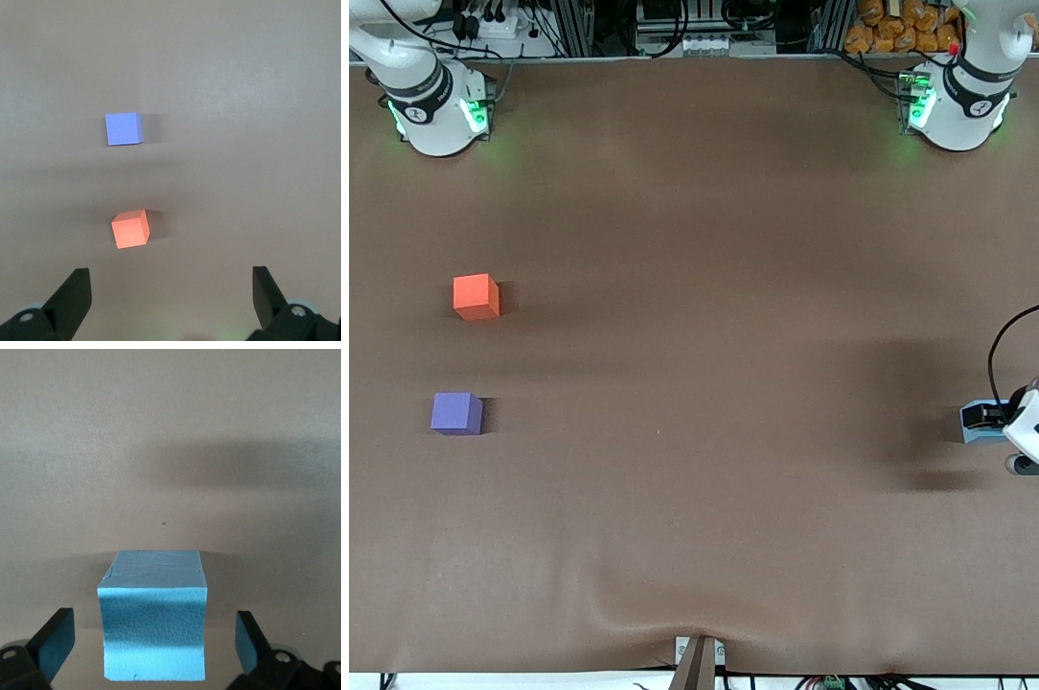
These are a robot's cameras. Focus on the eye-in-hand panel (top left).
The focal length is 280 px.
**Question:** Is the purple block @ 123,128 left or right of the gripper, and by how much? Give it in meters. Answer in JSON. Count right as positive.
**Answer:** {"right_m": -0.114}

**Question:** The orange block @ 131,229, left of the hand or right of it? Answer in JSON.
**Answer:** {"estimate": "left"}

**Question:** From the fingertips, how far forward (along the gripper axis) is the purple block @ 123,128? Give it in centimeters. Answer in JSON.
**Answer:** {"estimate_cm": 38.4}

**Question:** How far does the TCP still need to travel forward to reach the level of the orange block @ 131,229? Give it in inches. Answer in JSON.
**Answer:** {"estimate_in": 15.8}

